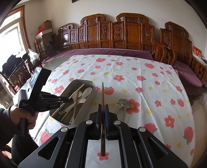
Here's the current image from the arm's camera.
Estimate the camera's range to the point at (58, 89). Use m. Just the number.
0.408
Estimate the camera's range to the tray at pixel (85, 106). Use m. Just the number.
0.267
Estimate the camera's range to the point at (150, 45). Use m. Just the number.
0.945
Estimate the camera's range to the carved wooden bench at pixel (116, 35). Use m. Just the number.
1.072
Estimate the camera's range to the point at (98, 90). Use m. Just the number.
0.370
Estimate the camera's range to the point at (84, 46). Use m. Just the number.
1.375
